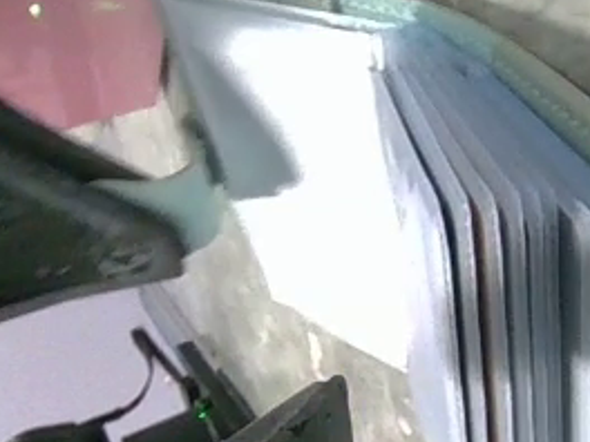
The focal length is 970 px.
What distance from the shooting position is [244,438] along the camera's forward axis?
0.404ft

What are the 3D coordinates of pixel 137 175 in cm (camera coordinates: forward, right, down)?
(24.0, -3.4, -1.0)

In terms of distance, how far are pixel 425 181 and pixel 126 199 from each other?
4.36 inches

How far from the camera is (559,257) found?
0.420 feet

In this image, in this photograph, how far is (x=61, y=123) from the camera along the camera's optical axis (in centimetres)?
45.3

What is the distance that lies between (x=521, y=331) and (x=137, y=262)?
121 millimetres

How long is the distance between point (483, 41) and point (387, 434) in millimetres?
187

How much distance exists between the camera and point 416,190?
0.138 meters

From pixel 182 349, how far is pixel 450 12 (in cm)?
57.8

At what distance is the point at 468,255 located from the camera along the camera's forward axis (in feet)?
0.424

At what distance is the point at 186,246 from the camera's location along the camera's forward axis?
23.7cm

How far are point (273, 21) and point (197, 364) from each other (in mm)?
519

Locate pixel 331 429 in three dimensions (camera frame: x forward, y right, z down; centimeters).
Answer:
(13.5, 0.5, 2.9)

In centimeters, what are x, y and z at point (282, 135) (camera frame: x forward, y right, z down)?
(20.9, -0.2, -1.8)

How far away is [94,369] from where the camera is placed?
36.45 inches

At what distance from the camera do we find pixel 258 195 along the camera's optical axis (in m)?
0.226

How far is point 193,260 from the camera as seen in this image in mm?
588
